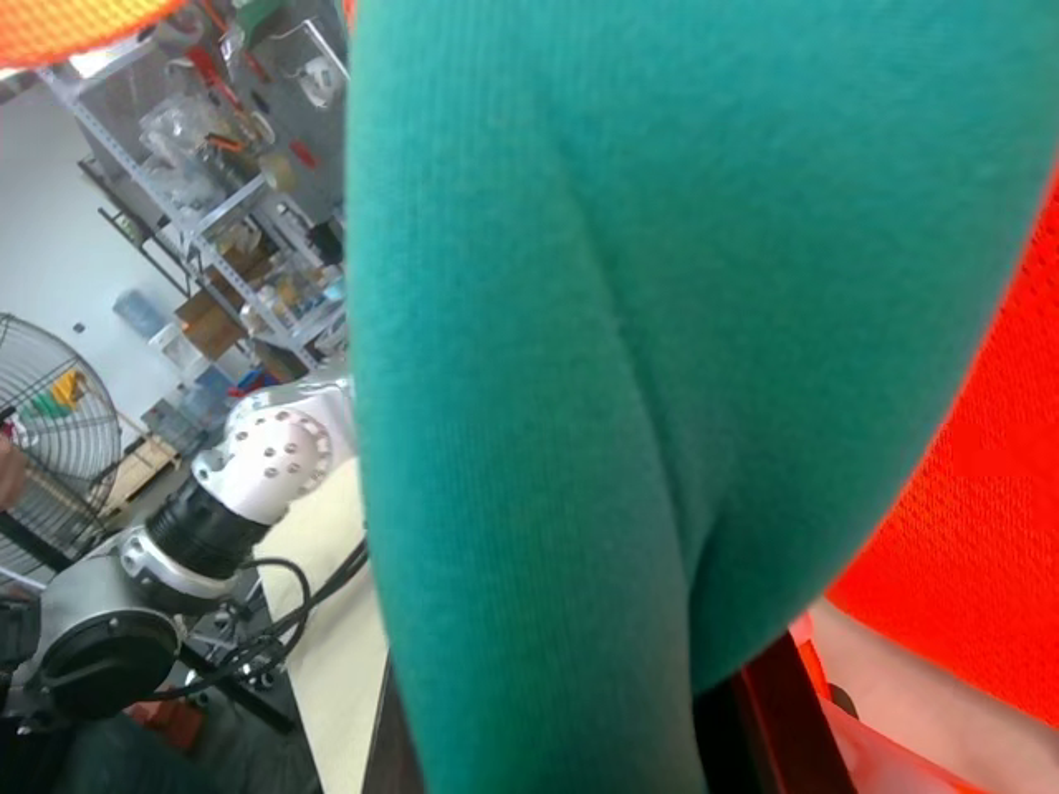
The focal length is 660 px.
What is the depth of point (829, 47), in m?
0.050
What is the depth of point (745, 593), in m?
0.061
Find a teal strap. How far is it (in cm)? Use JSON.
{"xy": [546, 416], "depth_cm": 4.9}
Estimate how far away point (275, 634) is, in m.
0.459
